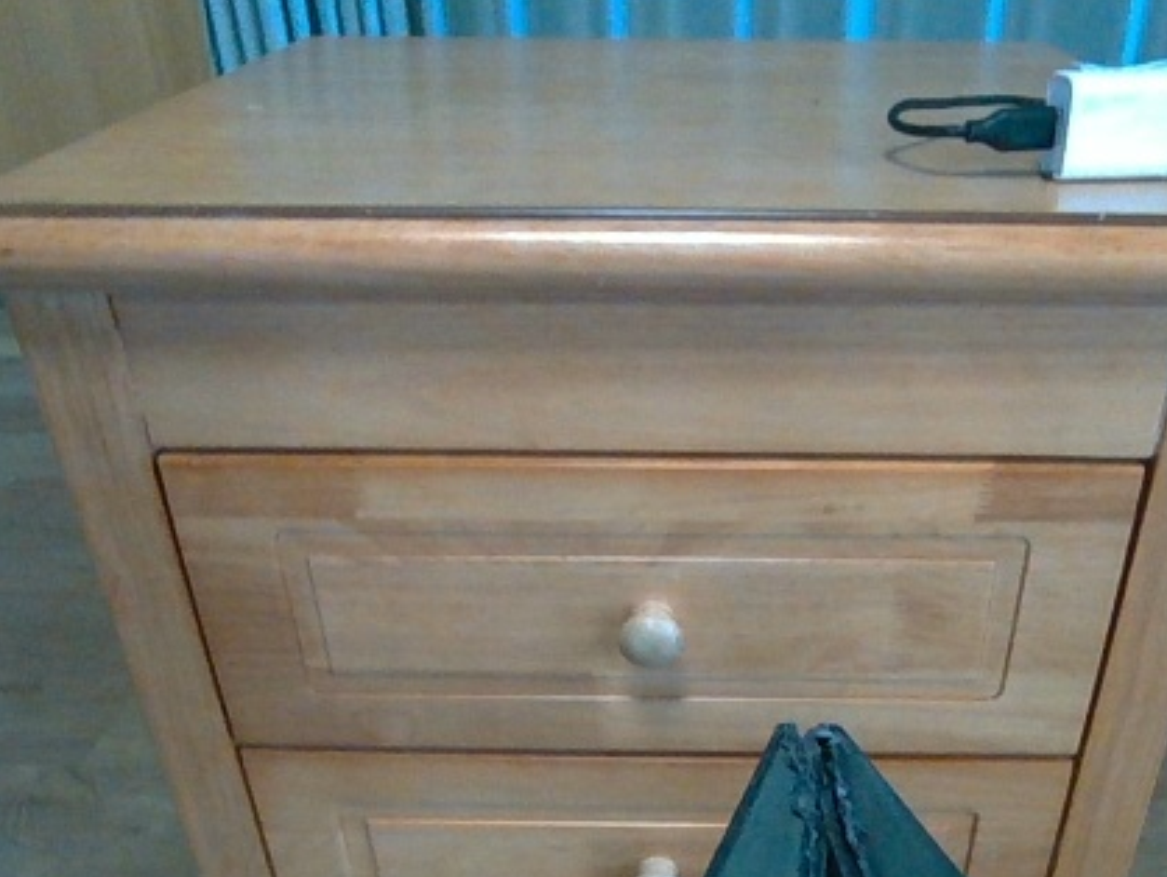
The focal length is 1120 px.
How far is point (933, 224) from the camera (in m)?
0.370
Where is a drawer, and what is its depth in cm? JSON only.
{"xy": [414, 601], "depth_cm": 45.4}
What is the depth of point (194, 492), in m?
0.429
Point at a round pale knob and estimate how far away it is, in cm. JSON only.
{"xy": [649, 635], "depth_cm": 44.2}
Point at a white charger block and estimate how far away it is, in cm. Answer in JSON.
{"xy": [1120, 113], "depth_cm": 39.9}
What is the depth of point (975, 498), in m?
0.425
